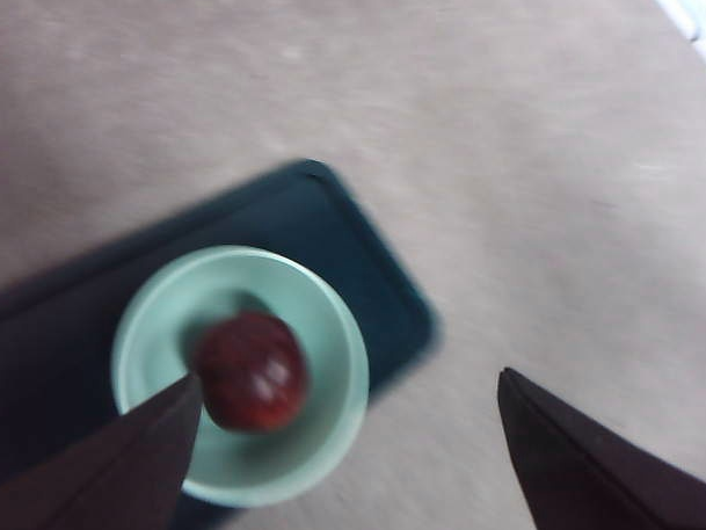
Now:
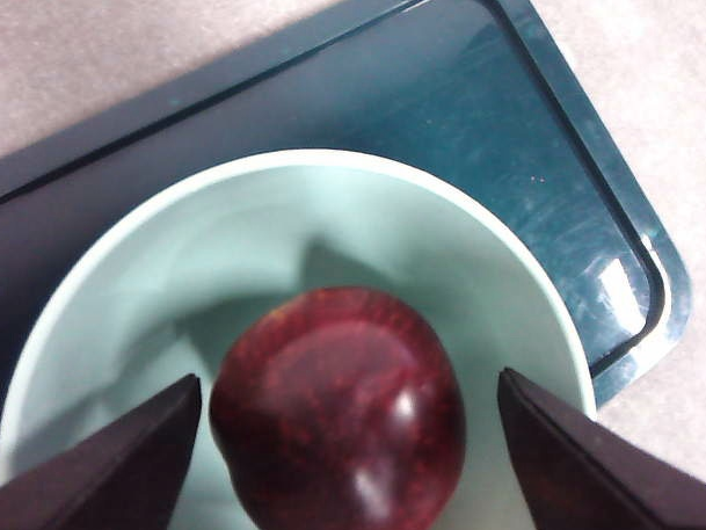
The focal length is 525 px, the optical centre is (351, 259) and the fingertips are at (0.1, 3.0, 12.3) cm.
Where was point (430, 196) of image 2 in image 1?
[295, 272]
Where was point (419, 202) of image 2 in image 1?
[291, 275]
